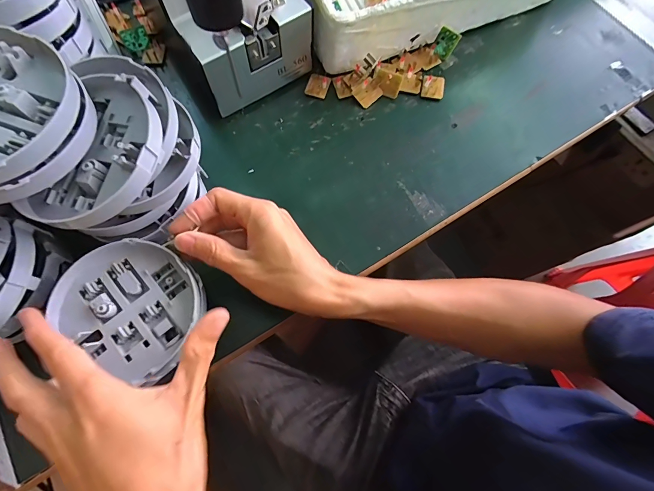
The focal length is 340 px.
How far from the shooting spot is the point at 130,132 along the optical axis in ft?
0.722

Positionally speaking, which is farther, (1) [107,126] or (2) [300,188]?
(2) [300,188]

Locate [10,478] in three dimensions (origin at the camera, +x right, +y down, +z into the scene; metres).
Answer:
(-0.247, 0.181, 0.252)

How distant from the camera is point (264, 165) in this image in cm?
36.1

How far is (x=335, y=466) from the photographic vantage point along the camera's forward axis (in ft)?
1.440

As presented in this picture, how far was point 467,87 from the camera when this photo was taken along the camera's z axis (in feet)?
1.341

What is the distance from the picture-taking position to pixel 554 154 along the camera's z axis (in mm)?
385

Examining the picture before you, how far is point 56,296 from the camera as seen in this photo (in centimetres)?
24.6

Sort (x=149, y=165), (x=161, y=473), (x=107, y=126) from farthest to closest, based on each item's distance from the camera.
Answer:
(x=107, y=126) > (x=149, y=165) > (x=161, y=473)

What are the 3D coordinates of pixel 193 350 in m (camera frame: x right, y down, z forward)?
(-0.084, 0.066, 0.208)

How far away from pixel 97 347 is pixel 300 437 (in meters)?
0.319

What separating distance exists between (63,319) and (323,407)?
35.0cm

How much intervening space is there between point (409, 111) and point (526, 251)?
700 mm

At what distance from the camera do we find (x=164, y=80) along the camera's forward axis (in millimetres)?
412

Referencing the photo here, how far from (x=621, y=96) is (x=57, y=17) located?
0.550 m

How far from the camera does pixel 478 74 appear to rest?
0.414m

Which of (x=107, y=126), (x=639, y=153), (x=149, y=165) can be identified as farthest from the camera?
(x=639, y=153)

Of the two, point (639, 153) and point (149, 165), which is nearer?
point (149, 165)

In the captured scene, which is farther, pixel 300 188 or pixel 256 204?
pixel 300 188

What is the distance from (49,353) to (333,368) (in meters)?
0.606

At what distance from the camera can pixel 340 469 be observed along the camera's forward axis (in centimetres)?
43.7

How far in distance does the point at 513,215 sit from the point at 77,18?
36.06 inches

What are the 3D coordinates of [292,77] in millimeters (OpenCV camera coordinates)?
(-39, -190, 385)
